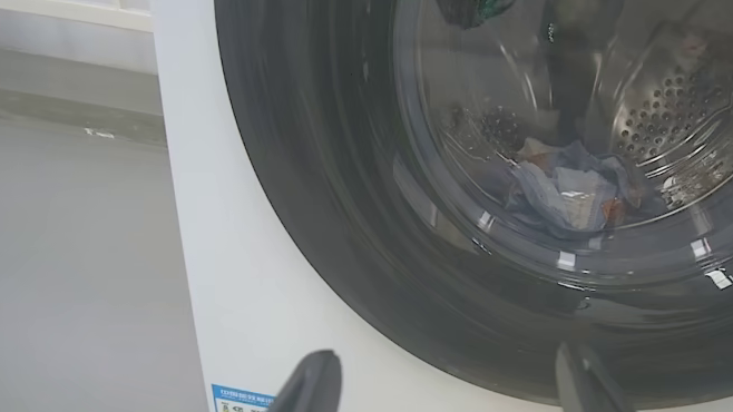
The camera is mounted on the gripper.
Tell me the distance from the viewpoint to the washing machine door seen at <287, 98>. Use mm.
Roughly 353 mm.
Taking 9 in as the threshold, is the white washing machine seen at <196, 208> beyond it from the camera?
Yes.
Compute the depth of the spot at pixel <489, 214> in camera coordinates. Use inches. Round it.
Roughly 15 in.
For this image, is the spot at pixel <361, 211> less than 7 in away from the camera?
No.
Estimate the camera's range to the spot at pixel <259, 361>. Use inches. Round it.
Roughly 20 in.
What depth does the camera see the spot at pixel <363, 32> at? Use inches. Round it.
Roughly 14 in.
